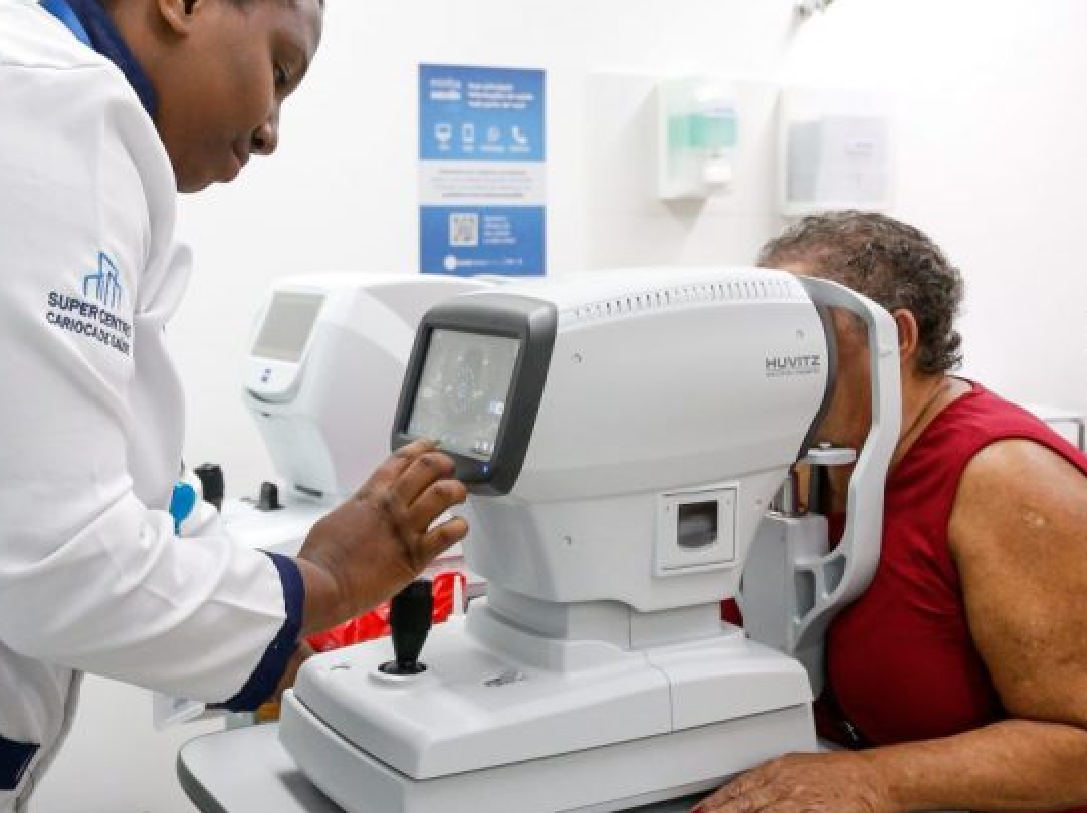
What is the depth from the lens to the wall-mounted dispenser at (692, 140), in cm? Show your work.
Edge pixels: (694, 78), (694, 202)
Actual size across the line of sight: about 28.4 cm
Size in the image = 202 - 78 = 124 px
Focal length: about 1340 px
Depth = focal length * actual size / size in the image = 1340 * 28.4 / 124 = 306.9 cm
